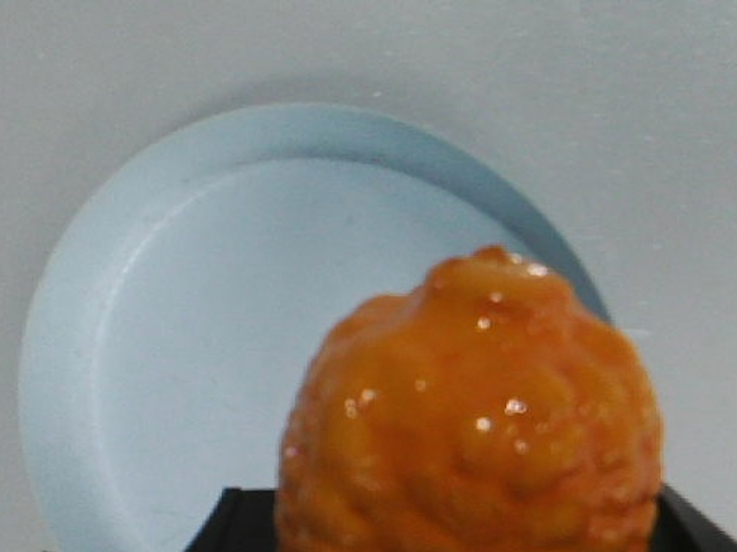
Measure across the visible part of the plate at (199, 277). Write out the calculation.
Physical span ~ 16.1 cm
Edges: (25, 451), (483, 164)
Span in pixels = sqrt((483 - 25)**2 + (451 - 164)**2) = 540 px
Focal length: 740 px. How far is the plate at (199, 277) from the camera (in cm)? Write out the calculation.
Distance = focal length * physical span / span in pixels = 740 * 16.1 / 540 = 22.1 cm
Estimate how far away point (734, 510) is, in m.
0.209
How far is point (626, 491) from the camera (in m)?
0.085
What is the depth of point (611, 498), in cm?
8.3
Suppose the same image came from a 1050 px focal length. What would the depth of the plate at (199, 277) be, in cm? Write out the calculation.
Distance = focal length * physical span / span in pixels = 1050 * 16.1 / 540 = 31.3 cm
